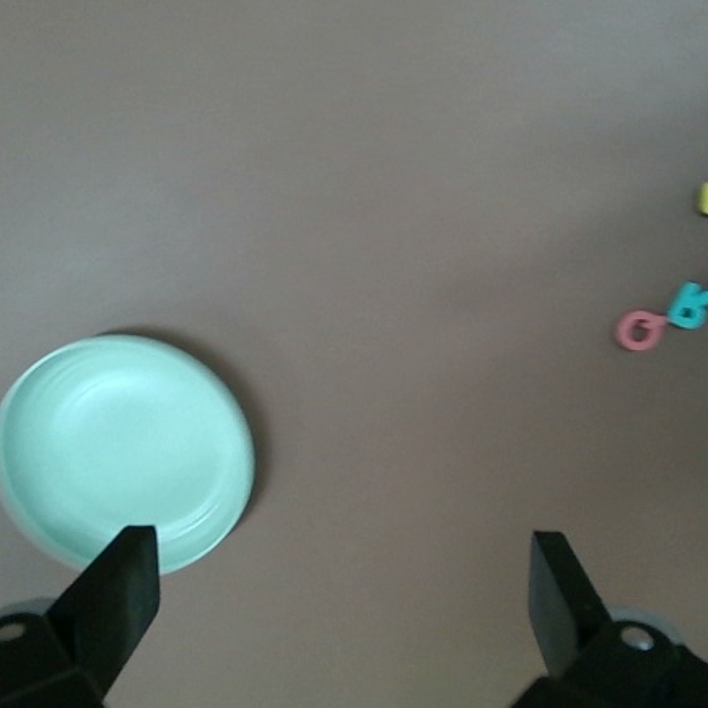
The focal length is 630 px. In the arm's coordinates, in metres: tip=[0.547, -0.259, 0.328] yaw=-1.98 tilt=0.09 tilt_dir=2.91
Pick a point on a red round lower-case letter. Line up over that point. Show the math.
Red round lower-case letter: pixel (638, 329)
Going straight down, the gripper lands at: (365, 328)
Error right in the picture ≈ 0.216 m
Error up in the picture ≈ -0.006 m
Picture right, in the arm's axes = (cos(yaw), sin(yaw)) = (cos(-1.98), sin(-1.98)) = (-0.398, -0.917)
Picture up, in the arm's axes = (-sin(yaw), cos(yaw)) = (0.917, -0.398)
Move = error right × picture right + error up × picture up = 0.216 × (-0.398, -0.917) + (-0.006) × (0.917, -0.398) = (-0.091, -0.196) m
Goal = tip + move = (0.547, -0.259) + (-0.091, -0.196) = (0.456, -0.455) m
Length of the move = √((-0.091)² + (-0.196)²) = 0.216 m
Lined up to begin with (within 0.02 m)? 0.216 ≥ 0.02, so no
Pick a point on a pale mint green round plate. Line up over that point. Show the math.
Pale mint green round plate: pixel (118, 432)
Going straight down, the gripper lands at: (365, 328)
Error right in the picture ≈ -0.202 m
Error up in the picture ≈ -0.080 m
Picture right, in the arm's axes = (cos(yaw), sin(yaw)) = (cos(-1.98), sin(-1.98)) = (-0.398, -0.917)
Picture up, in the arm's axes = (-sin(yaw), cos(yaw)) = (0.917, -0.398)
Move = error right × picture right + error up × picture up = -0.202 × (-0.398, -0.917) + (-0.080) × (0.917, -0.398) = (0.007, 0.217) m
Goal = tip + move = (0.547, -0.259) + (0.007, 0.217) = (0.554, -0.042) m
Length of the move = √(0.007² + 0.217²) = 0.217 m
Lined up to begin with (within 0.02 m)? 0.217 ≥ 0.02, so no
